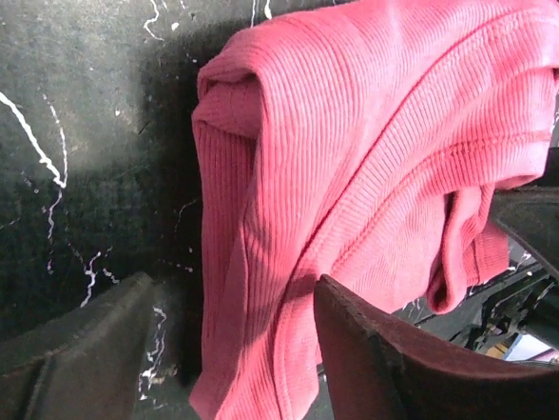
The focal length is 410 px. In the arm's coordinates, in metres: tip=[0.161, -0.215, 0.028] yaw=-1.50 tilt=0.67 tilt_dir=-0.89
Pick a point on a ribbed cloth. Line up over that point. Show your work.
Ribbed cloth: at (374, 113)
Spot straight below the gripper: (230, 281)
Error right in the picture ≈ 0.033 m
Error up in the picture ≈ 0.061 m
Picture right, in the arm's axes = (cos(yaw), sin(yaw)) = (cos(-1.50), sin(-1.50)) = (0.071, -0.997)
Picture up, in the arm's axes = (-sin(yaw), cos(yaw)) = (0.997, 0.071)
Move = error right × picture right + error up × picture up = 0.033 × (0.071, -0.997) + 0.061 × (0.997, 0.071) = (0.063, -0.029) m
Goal = tip + move = (0.161, -0.215) + (0.063, -0.029) = (0.224, -0.244) m
Distance to move = √(0.063² + (-0.029)²) = 0.069 m
Already lined up (within 0.02 m)? 0.069 ≥ 0.02, so no
